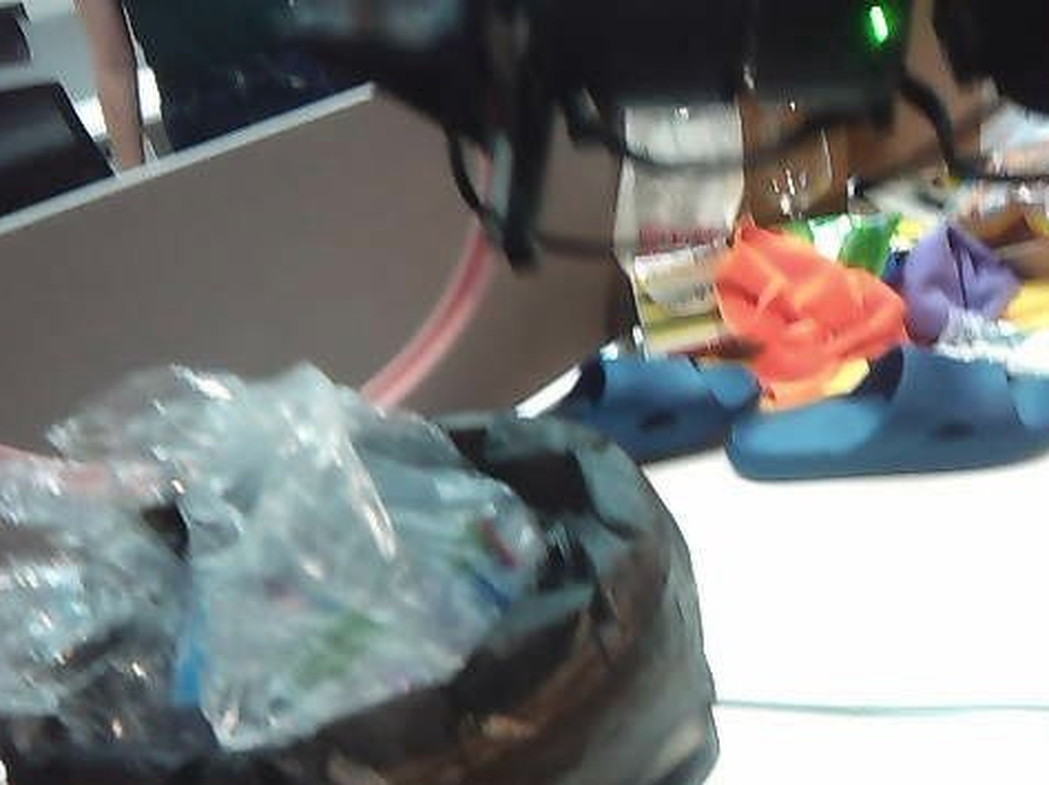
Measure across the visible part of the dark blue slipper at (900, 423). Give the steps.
Actual span ≈ 10.1 cm
Edge pixels: (896, 350), (903, 472)
Span in the image = √((903 - 896)² + (472 - 350)²) = 122 px
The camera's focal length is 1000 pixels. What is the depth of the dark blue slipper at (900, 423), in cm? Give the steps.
Depth = focal length × actual span / span in the image = 1000 × 10.1 / 122 = 82.8 cm
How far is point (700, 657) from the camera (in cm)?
36.8
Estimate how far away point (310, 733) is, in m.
0.283
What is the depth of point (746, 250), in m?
0.946
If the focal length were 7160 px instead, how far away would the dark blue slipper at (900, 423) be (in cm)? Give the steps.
Depth = focal length × actual span / span in the image = 7160 × 10.1 / 122 = 592.8 cm
